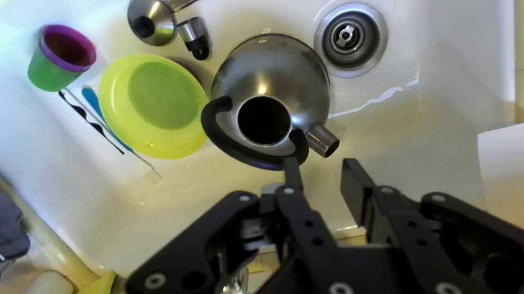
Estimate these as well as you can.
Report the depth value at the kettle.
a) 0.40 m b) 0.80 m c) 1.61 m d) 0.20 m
a)
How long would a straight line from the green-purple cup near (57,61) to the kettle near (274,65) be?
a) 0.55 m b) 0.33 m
b)
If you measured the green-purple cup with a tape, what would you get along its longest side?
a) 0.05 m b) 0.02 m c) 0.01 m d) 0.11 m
d)
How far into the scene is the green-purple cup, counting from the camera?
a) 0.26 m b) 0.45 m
b)
